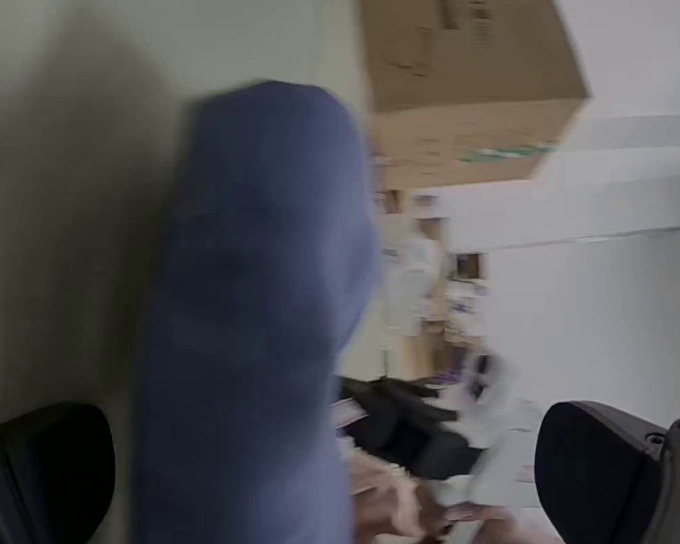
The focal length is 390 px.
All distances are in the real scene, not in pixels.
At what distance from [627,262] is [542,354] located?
1110 mm

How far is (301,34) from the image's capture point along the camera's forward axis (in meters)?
0.259

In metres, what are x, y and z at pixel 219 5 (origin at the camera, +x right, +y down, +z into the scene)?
(-0.052, -0.114, 0.135)

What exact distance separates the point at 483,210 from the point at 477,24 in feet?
7.971

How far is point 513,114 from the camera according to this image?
731 mm

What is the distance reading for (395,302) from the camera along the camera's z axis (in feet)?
2.770

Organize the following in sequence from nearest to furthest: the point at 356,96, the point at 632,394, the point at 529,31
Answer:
the point at 356,96 < the point at 529,31 < the point at 632,394

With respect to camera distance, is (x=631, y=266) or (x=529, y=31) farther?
(x=631, y=266)

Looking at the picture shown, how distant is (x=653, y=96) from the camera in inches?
59.66

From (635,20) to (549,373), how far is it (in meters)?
2.644

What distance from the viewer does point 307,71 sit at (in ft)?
0.895

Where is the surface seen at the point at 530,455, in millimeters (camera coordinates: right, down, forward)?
(138, 136, 243)

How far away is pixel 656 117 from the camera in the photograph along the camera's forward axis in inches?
69.17

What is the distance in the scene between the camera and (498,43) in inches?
27.62

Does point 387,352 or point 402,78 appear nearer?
point 402,78

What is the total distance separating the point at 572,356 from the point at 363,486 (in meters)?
3.108

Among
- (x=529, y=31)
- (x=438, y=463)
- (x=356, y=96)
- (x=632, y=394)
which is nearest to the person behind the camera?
(x=438, y=463)

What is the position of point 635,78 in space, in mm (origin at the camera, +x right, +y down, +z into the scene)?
(1475, -899, 1385)

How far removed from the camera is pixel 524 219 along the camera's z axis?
9.562 feet

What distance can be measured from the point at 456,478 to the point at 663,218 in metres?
3.704

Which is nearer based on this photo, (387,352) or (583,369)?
(387,352)

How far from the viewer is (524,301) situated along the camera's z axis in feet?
9.742

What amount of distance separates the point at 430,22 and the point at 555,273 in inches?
109.13
